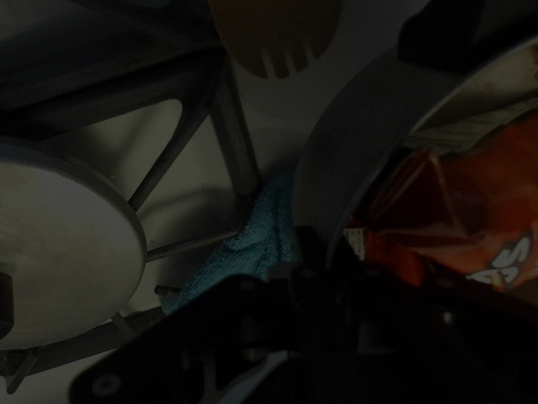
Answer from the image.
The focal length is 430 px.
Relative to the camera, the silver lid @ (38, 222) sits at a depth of 8.1 inches.
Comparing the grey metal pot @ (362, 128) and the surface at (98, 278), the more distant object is the surface at (98, 278).
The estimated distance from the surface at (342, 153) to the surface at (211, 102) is 3.6 inches.
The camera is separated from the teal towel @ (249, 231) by 10.9 inches.
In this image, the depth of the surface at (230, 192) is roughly 12.7 inches.
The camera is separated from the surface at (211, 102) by 8.5 inches.
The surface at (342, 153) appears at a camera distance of 5.9 inches.
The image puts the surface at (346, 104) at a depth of 6.4 inches.
